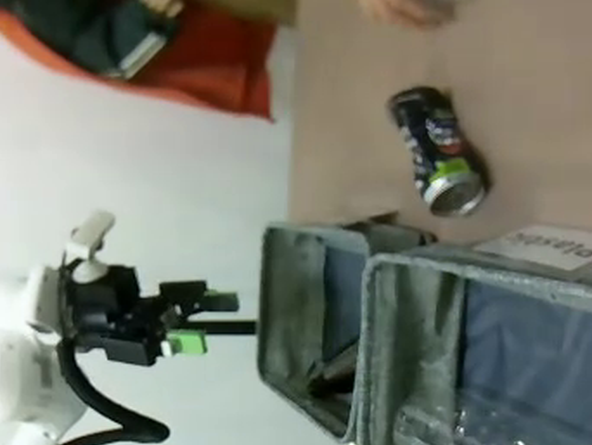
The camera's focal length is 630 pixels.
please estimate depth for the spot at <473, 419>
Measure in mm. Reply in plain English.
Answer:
Roughly 534 millimetres.
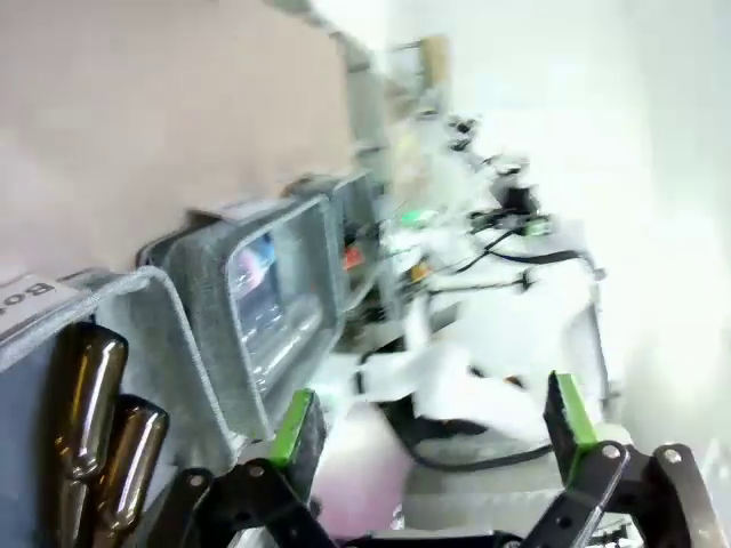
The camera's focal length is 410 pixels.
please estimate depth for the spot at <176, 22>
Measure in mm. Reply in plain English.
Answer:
Roughly 400 millimetres.
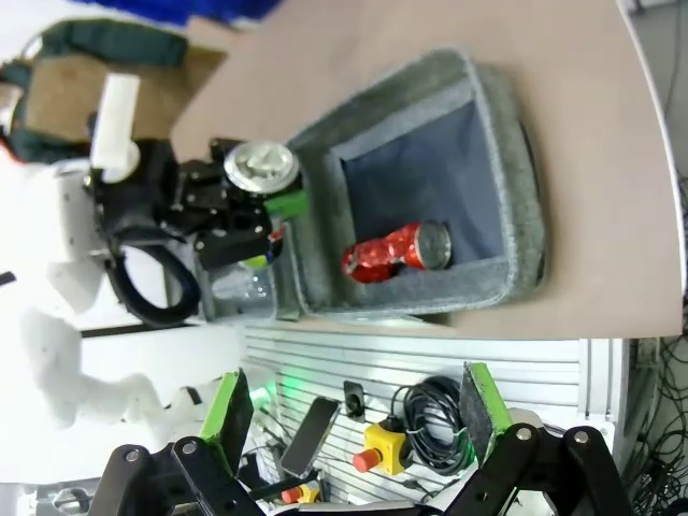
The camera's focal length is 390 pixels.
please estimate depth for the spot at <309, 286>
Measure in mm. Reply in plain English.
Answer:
Roughly 486 millimetres.
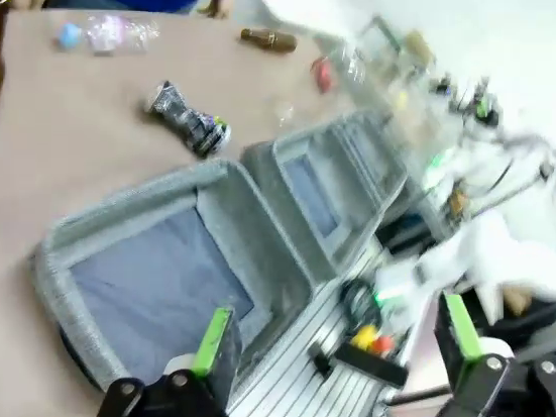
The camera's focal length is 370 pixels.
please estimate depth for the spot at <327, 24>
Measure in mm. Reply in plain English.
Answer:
Roughly 1509 millimetres.
